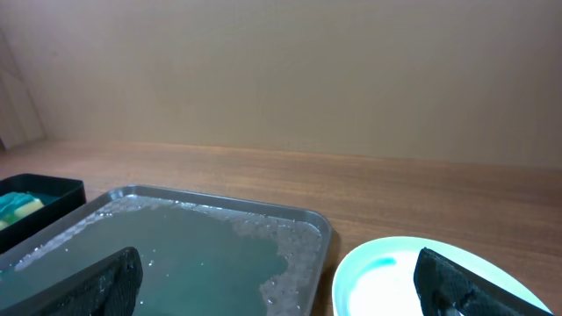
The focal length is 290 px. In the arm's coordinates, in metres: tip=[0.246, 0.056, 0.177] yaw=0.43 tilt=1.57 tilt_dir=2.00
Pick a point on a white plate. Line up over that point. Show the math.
White plate: at (373, 290)
Going straight down, the gripper lands: below the image
Offset right in the image ≈ 0.088 m
Offset up in the image ≈ 0.141 m
Image right, in the arm's axes = (cos(yaw), sin(yaw)) = (cos(0.43), sin(0.43)) = (0.909, 0.417)
Image up, in the arm's axes = (-sin(yaw), cos(yaw)) = (-0.417, 0.909)
Move = offset right × image right + offset up × image up = 0.088 × (0.909, 0.417) + 0.141 × (-0.417, 0.909) = (0.021, 0.165) m
Target = tip + move = (0.246, 0.056) + (0.021, 0.165) = (0.267, 0.221) m
Distance to move = √(0.021² + 0.165²) = 0.166 m
Lined up before moving (within 0.02 m)? 0.166 ≥ 0.02, so no
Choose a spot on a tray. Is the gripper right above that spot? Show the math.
Tray: at (248, 245)
Going straight down, the gripper lands: below the image
Offset right in the image ≈ -0.051 m
Offset up in the image ≈ 0.224 m
Image right, in the arm's axes = (cos(yaw), sin(yaw)) = (cos(0.43), sin(0.43)) = (0.909, 0.417)
Image up, in the arm's axes = (-sin(yaw), cos(yaw)) = (-0.417, 0.909)
Move = offset right × image right + offset up × image up = -0.051 × (0.909, 0.417) + 0.224 × (-0.417, 0.909) = (-0.140, 0.182) m
Target = tip + move = (0.246, 0.056) + (-0.140, 0.182) = (0.106, 0.238) m
Distance to move = √((-0.140)² + 0.182²) = 0.230 m
Lined up (within 0.02 m)? 0.230 ≥ 0.02, so no
